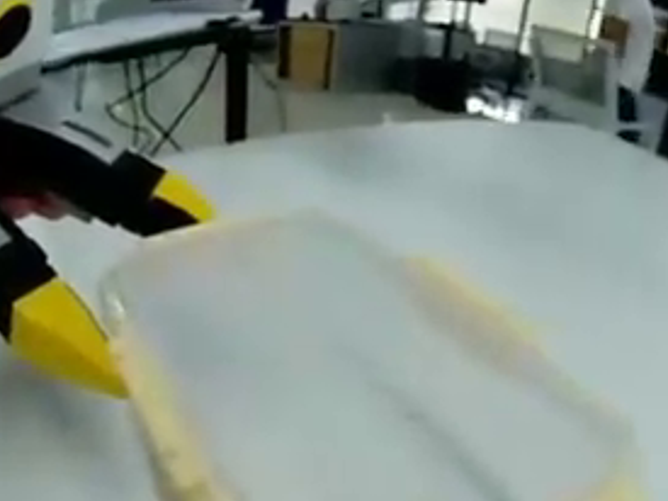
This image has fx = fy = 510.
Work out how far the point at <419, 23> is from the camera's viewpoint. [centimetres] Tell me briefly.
Measured from the camera, the point at <419, 23> is 497.9 cm away.
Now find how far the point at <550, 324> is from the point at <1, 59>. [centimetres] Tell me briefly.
The real-world distance between the point at <1, 59> and the point at <550, 324> is approximately 30.9 cm.
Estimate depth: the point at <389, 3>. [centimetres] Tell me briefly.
The point at <389, 3> has a depth from the camera of 519.5 cm.
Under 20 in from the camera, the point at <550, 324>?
yes
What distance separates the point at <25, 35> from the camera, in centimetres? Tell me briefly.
The point at <25, 35> appears at a camera distance of 16.2 cm.
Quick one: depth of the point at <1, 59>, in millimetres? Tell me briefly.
The point at <1, 59> is at a depth of 158 mm.
